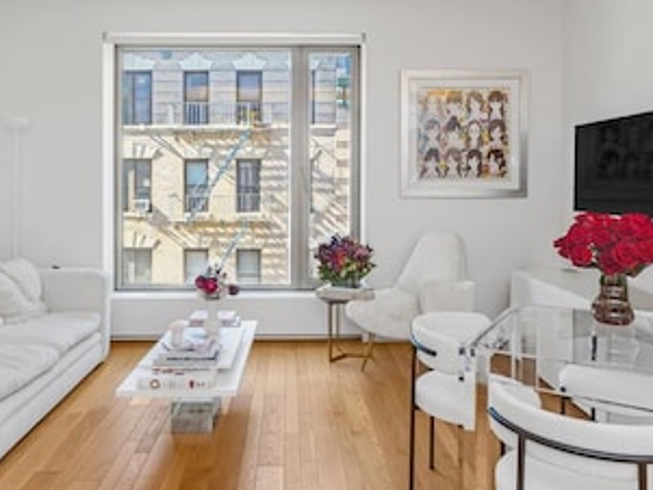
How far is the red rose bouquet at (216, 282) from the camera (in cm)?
378.5
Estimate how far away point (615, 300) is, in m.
2.428
